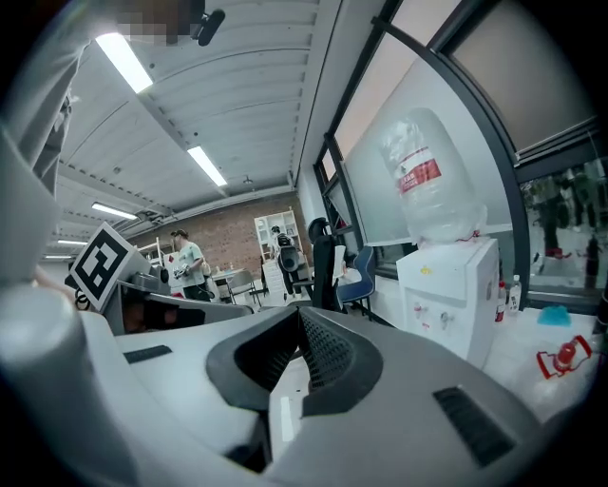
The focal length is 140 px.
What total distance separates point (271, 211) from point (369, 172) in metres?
2.82

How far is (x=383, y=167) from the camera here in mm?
1221

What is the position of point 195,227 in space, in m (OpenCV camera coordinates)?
(-3.043, -0.364, 3.548)

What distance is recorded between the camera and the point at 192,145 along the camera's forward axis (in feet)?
5.57

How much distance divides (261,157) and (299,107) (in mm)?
1295

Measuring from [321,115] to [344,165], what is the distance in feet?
2.56

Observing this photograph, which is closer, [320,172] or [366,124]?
[366,124]

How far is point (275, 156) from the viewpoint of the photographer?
108.24 inches

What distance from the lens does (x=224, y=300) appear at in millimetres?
3353

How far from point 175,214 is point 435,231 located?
192.54 inches

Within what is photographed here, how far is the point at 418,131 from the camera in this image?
12.06 inches

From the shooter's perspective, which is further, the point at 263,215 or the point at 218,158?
the point at 263,215

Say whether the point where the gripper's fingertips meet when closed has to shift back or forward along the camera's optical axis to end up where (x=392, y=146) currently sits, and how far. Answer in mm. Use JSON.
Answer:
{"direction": "forward", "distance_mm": 293}

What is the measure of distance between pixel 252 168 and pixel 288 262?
2259 mm

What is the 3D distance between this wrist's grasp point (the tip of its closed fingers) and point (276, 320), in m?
0.02

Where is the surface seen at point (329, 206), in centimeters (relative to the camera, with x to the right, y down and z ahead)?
(55.3, -68.0, 282.2)

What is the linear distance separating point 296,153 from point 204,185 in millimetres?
2203

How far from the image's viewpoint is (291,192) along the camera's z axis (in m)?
3.87

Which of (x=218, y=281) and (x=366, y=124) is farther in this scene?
(x=218, y=281)

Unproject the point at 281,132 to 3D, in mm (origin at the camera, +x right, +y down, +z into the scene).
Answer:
(-344, -1851, 2115)

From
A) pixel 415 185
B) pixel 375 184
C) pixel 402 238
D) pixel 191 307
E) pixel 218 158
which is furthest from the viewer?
pixel 218 158

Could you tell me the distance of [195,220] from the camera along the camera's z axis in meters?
3.56

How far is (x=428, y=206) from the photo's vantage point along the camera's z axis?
352 millimetres

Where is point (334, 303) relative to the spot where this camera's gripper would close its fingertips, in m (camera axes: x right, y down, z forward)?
(0.231, 0.376, 0.806)

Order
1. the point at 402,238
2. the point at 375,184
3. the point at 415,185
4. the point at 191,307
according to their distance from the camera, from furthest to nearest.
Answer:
the point at 375,184 → the point at 402,238 → the point at 415,185 → the point at 191,307

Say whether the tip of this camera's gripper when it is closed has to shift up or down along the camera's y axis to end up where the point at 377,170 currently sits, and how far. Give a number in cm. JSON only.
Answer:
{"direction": "up", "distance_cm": 78.5}

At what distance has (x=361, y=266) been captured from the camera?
141.2 cm
